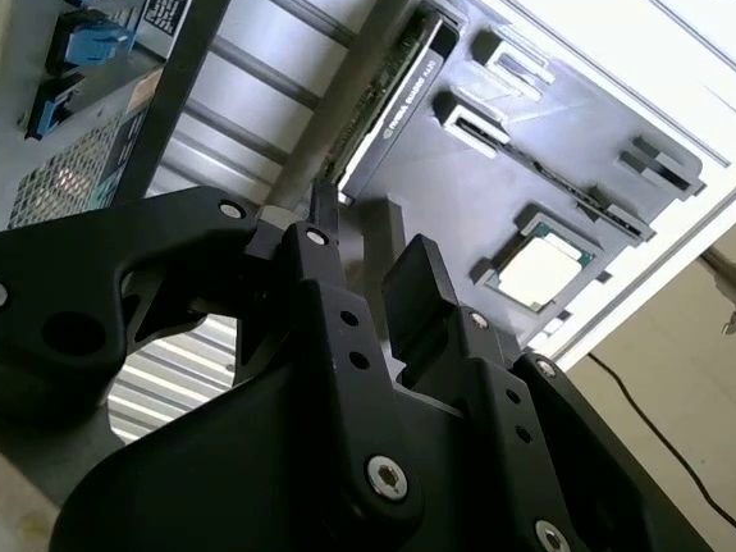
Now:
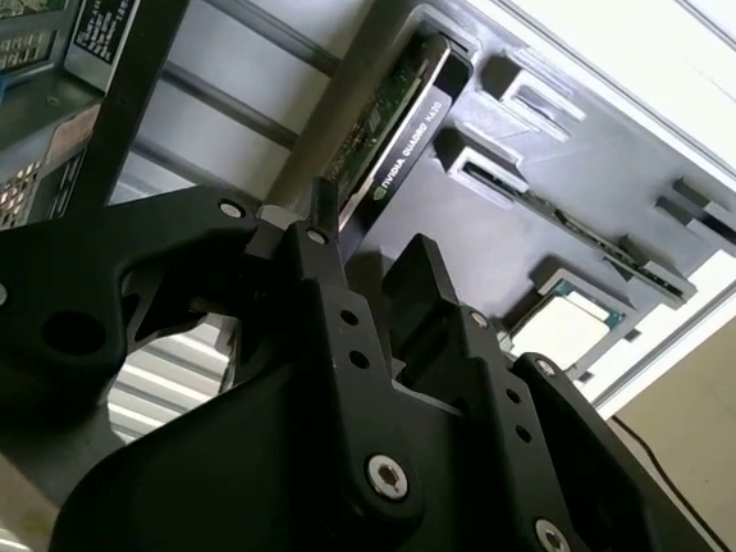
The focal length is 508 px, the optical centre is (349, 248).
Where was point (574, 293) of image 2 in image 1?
[550, 235]
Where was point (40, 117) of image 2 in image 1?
[126, 74]
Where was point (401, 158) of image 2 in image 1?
[404, 105]
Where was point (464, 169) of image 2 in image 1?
[456, 123]
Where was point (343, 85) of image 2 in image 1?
[358, 56]
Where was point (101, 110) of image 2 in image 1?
[163, 75]
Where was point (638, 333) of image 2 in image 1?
[609, 276]
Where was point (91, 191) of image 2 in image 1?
[151, 144]
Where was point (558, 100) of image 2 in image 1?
[536, 68]
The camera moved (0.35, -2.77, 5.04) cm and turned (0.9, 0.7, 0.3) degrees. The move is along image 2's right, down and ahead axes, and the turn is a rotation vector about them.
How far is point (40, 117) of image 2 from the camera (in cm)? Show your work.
Same point in image 1: (126, 74)
Lens distortion: small
Corrected for the turn = (126, 74) rotated by (-0.9, -0.7, -0.3) degrees = (119, 83)
Parallax in x = 119 - 40 = 79 px
Pixels from centre = 119 - 349 = -230 px
Depth = (focal length · move right - pixels from centre · move ahead) / parallax = (508 · 0.35 - (-230) · 5.04) / 79 = (177.8 - (-1159.2)) / 79 = 1337 / 79 = 16.9 cm
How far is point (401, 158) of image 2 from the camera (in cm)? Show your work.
Same point in image 1: (404, 105)
Lens distortion: small
Corrected for the turn = (404, 105) rotated by (-0.9, -0.7, -0.3) degrees = (397, 113)
Parallax in y = 113 - 158 = -45 px
Pixels from centre = 113 - 248 = -135 px
Depth = (focal length · move down - pixels from centre · move ahead) / parallax = (508 · (-2.77) - (-135) · 5.04) / (-45) = (-1407.16 - (-680.4)) / (-45) = -726.76 / (-45) = 16.2 cm
